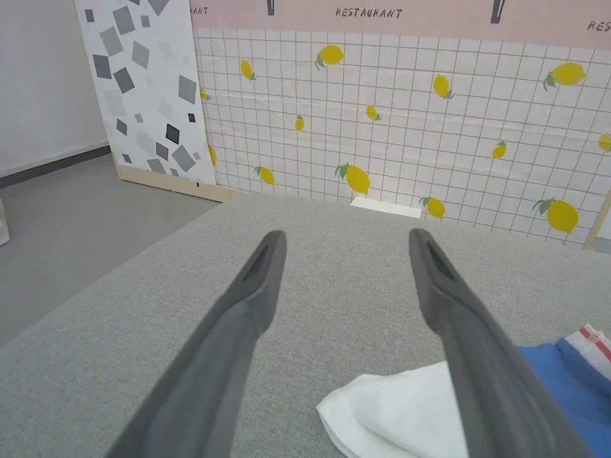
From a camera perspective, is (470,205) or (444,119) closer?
(444,119)

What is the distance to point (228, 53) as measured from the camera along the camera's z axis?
0.976 meters

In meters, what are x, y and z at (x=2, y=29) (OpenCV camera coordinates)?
(-1.257, -0.824, 1.270)

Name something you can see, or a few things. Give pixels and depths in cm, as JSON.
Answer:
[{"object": "lemon-patterned panel", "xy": [412, 127], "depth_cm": 85.2}]

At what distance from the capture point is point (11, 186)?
4.884ft

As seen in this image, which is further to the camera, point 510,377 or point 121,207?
point 121,207

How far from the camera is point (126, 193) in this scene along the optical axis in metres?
1.421

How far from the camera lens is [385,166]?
0.942 m

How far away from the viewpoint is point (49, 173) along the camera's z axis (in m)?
1.625

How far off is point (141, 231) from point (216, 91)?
1.814 ft

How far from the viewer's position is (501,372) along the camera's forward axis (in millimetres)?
60

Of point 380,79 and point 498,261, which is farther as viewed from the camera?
point 380,79

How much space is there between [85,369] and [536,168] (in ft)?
3.211

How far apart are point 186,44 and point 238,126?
0.301 meters

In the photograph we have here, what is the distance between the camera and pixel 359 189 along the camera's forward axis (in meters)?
1.016

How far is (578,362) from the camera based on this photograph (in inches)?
8.10

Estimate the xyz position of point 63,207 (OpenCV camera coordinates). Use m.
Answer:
(-0.969, -0.087, 1.300)

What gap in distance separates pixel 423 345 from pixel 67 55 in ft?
6.590
